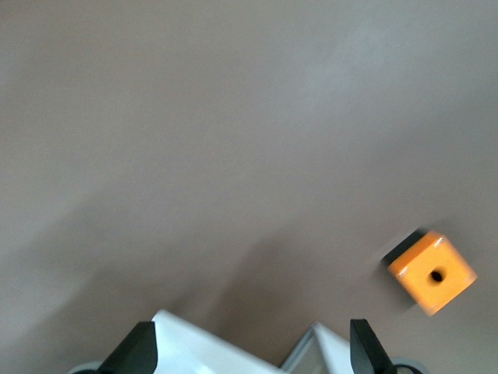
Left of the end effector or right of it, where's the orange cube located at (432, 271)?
I'd say right.

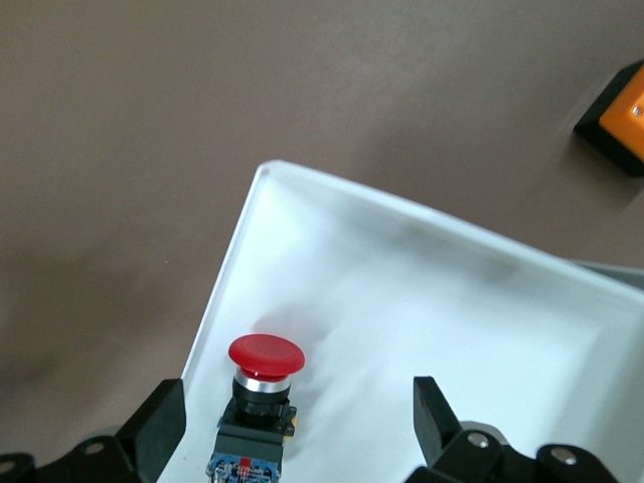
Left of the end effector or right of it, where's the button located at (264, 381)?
I'd say left.

